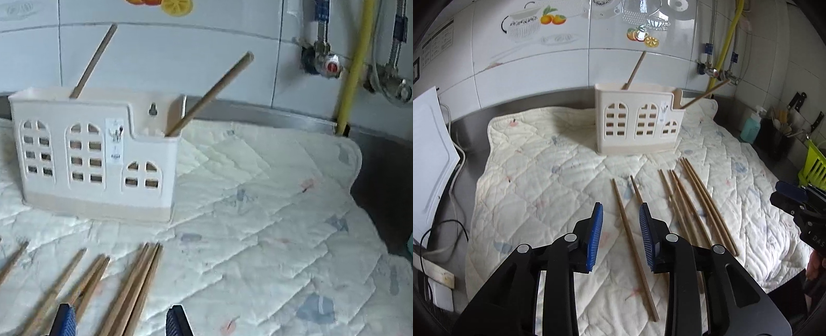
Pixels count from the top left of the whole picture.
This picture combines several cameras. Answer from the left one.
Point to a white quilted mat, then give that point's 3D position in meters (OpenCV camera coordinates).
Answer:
(280,274), at (0.081, 0.107, 0.330)

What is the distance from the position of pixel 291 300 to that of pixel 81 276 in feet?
0.675

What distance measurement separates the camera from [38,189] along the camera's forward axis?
36.3 centimetres

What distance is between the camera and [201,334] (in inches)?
9.70

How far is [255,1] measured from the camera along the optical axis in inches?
17.82

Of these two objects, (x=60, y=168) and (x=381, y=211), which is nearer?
(x=60, y=168)

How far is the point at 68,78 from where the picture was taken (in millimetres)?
481

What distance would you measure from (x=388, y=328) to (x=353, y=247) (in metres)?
0.133

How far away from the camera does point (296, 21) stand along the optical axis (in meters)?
0.466

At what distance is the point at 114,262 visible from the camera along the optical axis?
0.307 metres

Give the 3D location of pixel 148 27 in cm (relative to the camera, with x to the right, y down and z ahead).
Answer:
(-7.3, -21.2, 46.0)

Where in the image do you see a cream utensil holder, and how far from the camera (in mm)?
[97,164], 344 mm

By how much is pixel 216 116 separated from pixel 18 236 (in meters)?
0.325

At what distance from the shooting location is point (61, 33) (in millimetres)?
449

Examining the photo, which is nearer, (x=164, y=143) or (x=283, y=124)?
(x=164, y=143)

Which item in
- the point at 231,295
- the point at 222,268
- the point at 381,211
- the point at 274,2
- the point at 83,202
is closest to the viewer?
the point at 231,295

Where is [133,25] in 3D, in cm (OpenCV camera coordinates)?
(-9.4, -21.6, 45.7)

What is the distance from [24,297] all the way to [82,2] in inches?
16.38

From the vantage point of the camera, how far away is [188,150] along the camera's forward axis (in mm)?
506
